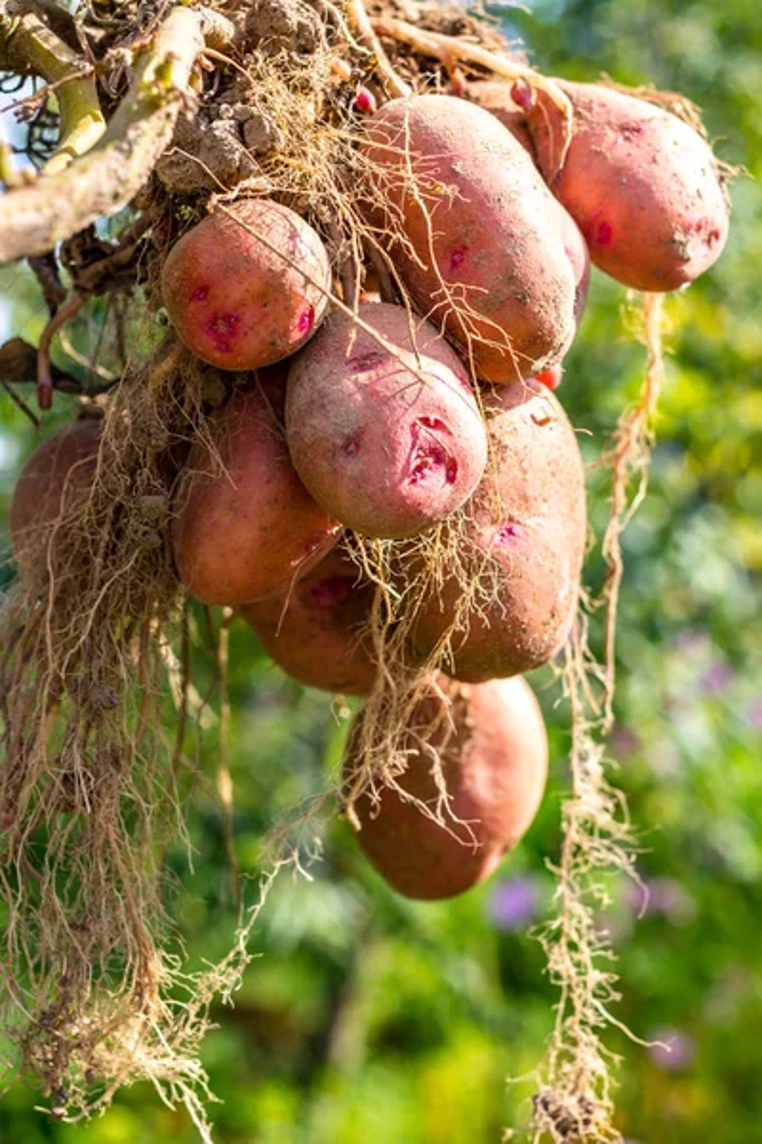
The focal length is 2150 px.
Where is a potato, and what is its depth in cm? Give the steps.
Position in the image: (515, 546)
Edge pixels: (488, 675), (549, 393)
Span in the image = √((549 - 488)² + (675 - 393)²) = 289 px
Actual span ≈ 9.3 cm
Depth = focal length · actual span / span in the image = 2150 · 9.3 / 289 = 69.2 cm
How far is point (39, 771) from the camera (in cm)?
66.9
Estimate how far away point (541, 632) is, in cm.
70.2
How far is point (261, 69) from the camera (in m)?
0.65
